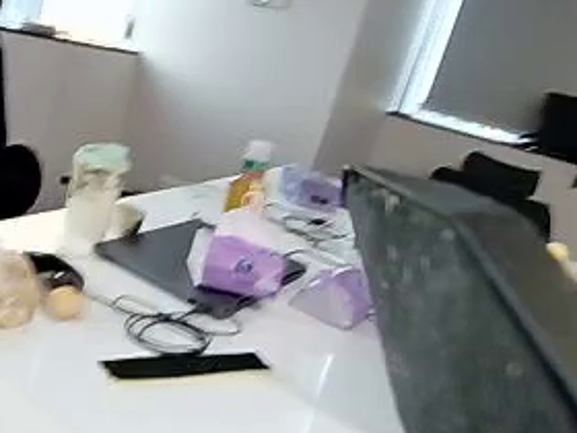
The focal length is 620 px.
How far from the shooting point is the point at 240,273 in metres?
0.89

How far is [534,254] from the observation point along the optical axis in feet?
0.26

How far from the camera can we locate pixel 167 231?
1076mm

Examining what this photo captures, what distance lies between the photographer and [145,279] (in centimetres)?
88.3

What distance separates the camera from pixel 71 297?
72.9cm

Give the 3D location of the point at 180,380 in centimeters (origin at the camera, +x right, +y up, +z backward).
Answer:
(-11.8, -17.6, -68.8)

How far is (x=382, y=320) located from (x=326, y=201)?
1.49 metres

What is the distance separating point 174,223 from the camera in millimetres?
1126

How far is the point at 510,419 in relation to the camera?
0.07 metres

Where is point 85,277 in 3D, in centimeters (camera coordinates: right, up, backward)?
(-27.6, -8.5, -83.2)

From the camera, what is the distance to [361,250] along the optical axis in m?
0.10

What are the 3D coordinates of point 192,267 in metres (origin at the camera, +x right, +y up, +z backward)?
(-0.143, -0.075, -0.928)

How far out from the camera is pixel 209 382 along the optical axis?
0.70 meters
